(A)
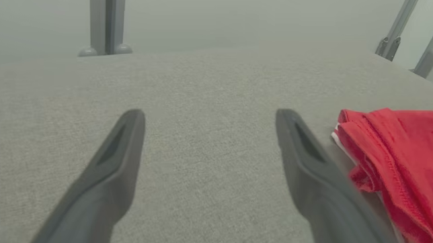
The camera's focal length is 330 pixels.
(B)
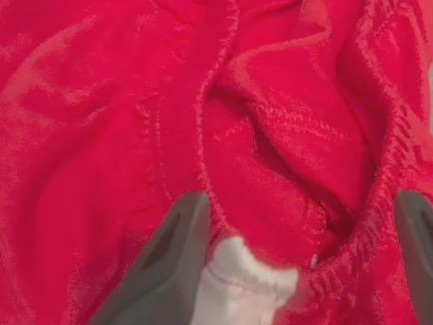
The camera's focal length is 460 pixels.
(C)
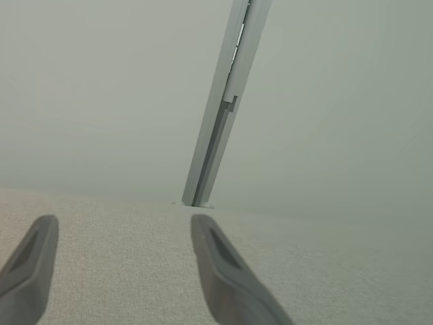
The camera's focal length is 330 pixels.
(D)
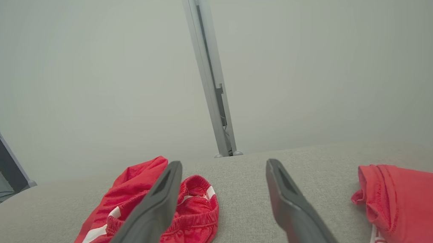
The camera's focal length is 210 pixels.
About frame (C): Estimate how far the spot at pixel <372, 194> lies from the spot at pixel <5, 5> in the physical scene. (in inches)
36.8
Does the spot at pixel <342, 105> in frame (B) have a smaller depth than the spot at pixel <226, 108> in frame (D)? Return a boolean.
True
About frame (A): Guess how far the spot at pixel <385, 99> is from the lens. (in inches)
16.9
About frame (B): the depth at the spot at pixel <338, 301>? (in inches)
4.6
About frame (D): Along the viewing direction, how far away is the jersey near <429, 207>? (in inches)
7.8
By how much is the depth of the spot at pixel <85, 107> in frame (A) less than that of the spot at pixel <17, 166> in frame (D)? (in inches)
26.4
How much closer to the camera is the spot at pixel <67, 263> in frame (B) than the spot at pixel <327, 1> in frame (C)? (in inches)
24.5
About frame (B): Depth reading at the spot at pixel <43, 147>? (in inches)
5.2
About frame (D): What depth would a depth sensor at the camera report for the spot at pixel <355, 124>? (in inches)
26.9
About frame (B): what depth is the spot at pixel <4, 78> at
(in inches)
5.6
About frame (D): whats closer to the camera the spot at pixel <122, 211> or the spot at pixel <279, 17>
spot at pixel <122, 211>
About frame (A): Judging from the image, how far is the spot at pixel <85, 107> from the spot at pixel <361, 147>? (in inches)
9.4
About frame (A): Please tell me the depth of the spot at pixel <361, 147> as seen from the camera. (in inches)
10.6
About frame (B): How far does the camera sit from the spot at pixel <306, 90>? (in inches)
5.4
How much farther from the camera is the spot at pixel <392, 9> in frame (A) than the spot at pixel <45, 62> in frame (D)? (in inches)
10.6
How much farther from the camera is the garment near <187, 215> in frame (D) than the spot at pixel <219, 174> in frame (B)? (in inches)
4.1
